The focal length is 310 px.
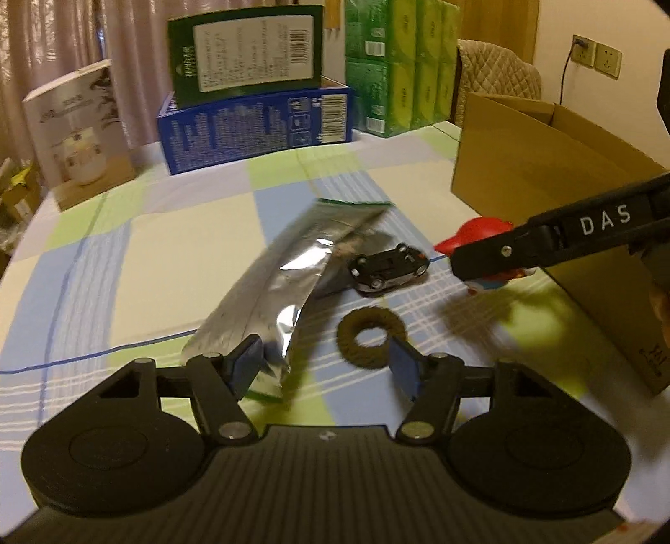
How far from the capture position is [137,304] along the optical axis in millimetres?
227

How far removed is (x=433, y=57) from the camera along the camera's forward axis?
1.496 feet

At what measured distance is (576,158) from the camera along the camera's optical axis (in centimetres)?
18.5

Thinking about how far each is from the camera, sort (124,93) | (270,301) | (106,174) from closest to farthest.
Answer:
(270,301), (106,174), (124,93)

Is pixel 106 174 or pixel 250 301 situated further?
pixel 106 174

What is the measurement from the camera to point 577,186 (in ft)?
0.637

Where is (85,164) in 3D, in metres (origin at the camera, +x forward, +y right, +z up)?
(0.323, -0.337, 0.141)

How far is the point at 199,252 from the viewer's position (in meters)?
0.275

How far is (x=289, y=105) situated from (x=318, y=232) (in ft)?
0.876

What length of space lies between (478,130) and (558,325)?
21.1 centimetres

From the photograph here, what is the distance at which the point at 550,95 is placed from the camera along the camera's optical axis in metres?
0.679

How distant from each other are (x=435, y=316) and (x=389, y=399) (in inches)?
3.03

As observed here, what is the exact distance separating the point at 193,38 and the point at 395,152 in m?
0.329

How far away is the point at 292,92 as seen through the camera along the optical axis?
1.242 ft

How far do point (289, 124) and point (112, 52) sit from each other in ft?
3.726

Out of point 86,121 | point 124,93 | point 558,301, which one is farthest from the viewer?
point 124,93

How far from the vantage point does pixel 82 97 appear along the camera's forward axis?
26.7cm

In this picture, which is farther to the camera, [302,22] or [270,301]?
[302,22]

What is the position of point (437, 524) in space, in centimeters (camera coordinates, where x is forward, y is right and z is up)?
(3.4, 1.7, -4.1)

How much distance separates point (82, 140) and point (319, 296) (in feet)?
1.253

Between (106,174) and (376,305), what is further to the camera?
(106,174)

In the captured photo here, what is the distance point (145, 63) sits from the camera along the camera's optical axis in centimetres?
94.0

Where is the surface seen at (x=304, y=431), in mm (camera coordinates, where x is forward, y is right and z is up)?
(61, -5, -36)
